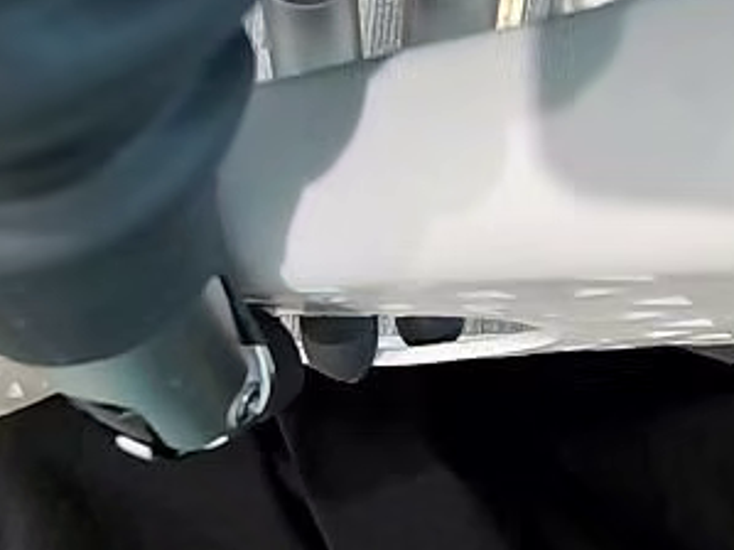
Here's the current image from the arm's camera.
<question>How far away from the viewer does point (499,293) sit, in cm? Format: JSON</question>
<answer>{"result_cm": 9.6}</answer>
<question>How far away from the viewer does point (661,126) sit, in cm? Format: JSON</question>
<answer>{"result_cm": 7.6}</answer>
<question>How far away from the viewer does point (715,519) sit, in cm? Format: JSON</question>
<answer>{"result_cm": 16.9}</answer>
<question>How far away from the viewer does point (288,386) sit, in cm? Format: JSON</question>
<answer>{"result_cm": 12.8}</answer>
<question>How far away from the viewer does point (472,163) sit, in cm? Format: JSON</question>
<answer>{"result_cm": 8.4}</answer>
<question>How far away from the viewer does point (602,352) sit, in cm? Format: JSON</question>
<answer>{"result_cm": 18.1}</answer>
